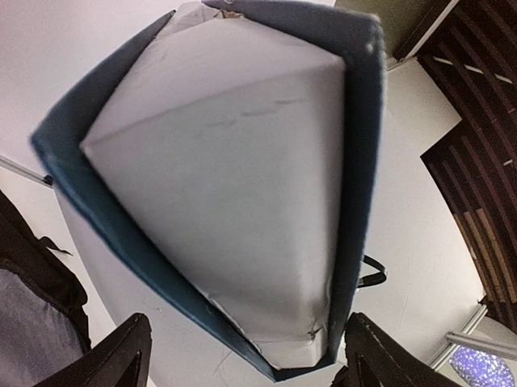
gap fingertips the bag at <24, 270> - 304 mm.
